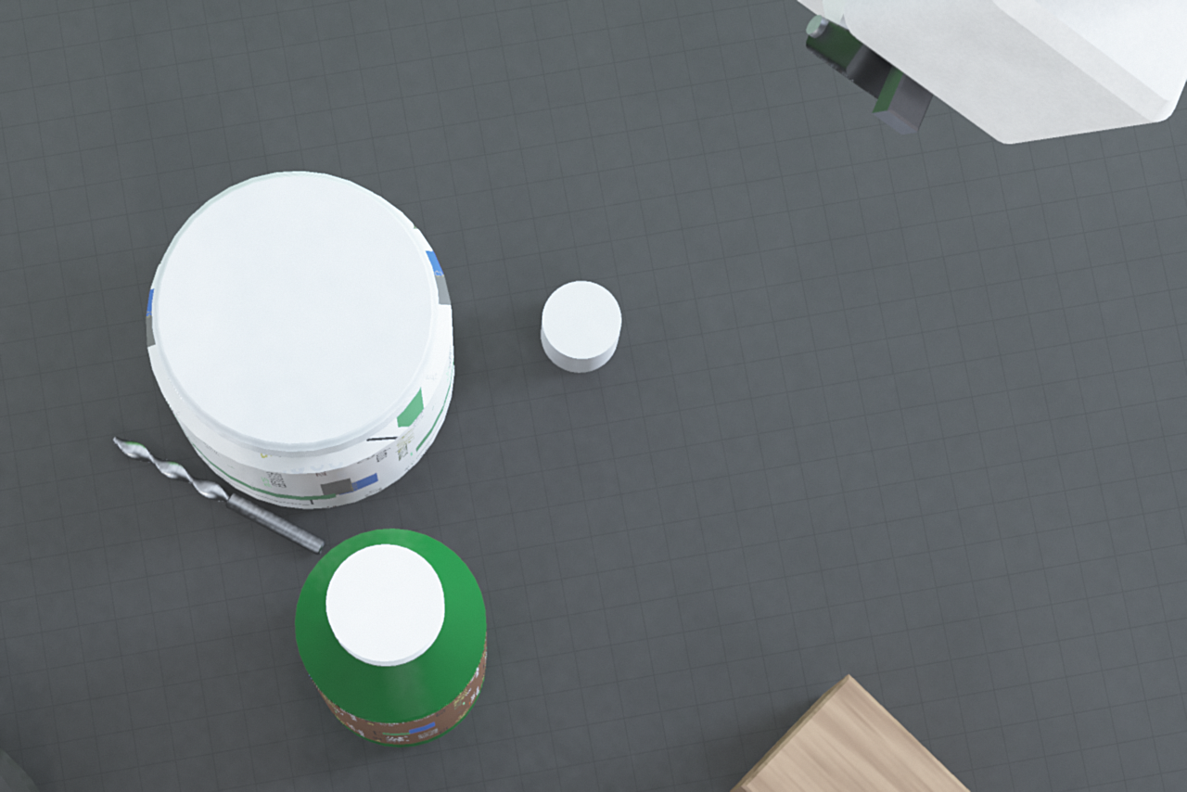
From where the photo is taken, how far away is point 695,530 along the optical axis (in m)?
0.986

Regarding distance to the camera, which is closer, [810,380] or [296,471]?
[296,471]

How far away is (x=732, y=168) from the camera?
3.302 ft

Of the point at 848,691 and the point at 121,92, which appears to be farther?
the point at 121,92

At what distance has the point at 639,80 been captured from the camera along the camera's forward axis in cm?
101.1

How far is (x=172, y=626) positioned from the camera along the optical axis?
0.975 meters

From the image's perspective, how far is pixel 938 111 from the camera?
101.2cm

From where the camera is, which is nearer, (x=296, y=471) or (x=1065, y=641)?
(x=296, y=471)

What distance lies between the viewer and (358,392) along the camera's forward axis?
892mm

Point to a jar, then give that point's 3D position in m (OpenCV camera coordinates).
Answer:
(302, 338), at (-0.082, -0.016, 0.894)

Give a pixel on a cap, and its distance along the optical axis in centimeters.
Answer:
(580, 326), 97.2 centimeters

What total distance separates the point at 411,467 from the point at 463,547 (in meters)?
0.030

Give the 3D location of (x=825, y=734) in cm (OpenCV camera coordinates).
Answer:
(6.6, 9.7, 90.7)

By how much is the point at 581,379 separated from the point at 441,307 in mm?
90

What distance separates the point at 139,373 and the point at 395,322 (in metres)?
0.127

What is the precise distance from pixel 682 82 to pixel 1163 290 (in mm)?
166

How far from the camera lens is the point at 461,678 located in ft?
2.814

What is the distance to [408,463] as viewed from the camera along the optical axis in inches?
38.11

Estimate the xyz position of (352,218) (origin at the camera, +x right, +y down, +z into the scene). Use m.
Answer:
(-0.068, -0.050, 0.900)
